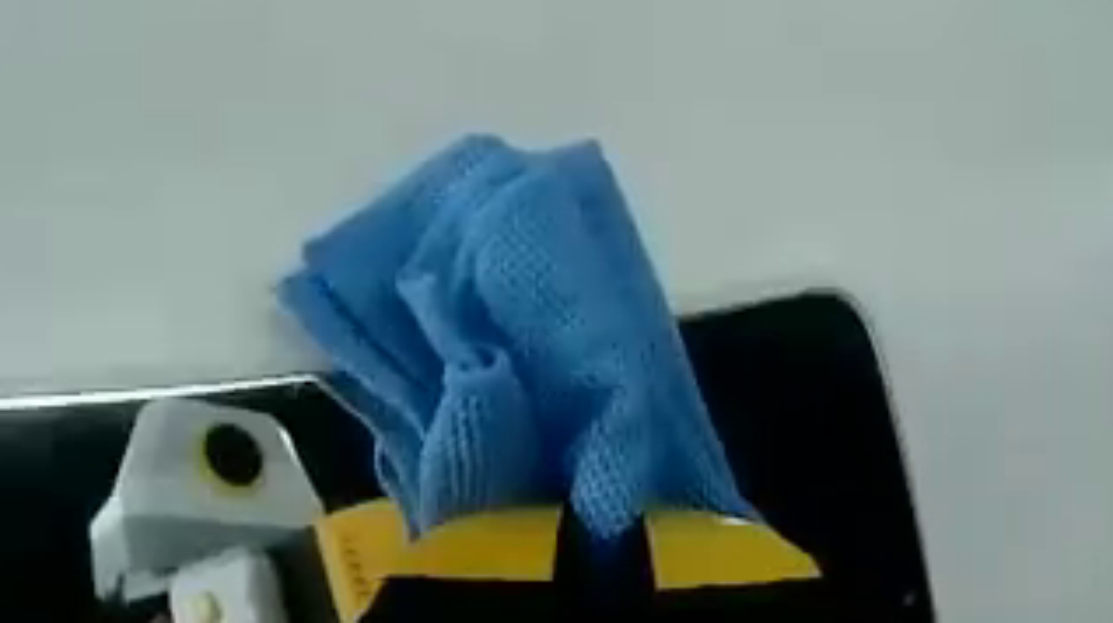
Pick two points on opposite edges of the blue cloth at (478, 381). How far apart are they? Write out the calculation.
True size ≈ 5.9 cm
Edges: (365, 429), (665, 303)
Apparent size = √((665 − 365)² + (429 − 303)²) = 325 px
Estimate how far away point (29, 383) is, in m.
0.100
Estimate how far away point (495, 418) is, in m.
0.114
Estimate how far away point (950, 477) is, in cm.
18.9
